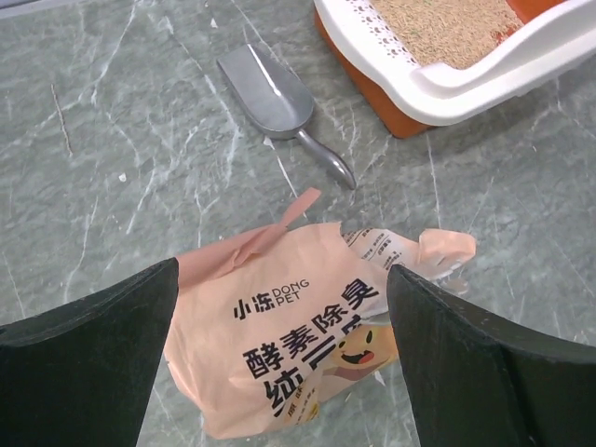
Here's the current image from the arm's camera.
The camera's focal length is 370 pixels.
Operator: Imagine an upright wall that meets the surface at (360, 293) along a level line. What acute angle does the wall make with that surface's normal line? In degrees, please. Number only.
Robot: 34
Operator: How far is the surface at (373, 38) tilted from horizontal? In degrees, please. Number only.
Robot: 3
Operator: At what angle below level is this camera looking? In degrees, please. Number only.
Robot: 71
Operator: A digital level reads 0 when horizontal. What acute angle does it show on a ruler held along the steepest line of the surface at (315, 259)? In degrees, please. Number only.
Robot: 18
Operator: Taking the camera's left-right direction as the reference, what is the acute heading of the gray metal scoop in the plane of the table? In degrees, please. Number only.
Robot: 58
